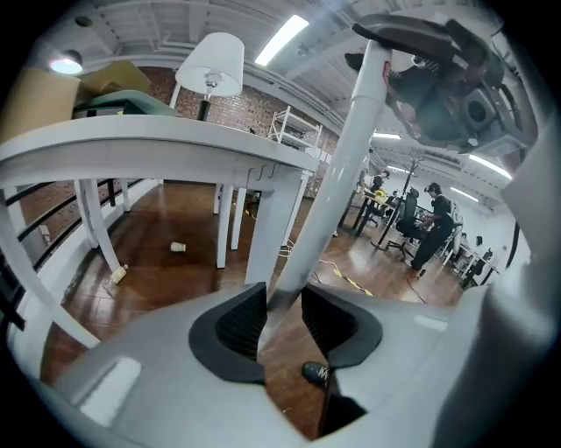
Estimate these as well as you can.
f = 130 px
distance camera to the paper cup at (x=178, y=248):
828 mm
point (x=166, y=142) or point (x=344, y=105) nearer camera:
point (x=166, y=142)
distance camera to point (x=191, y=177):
151 mm
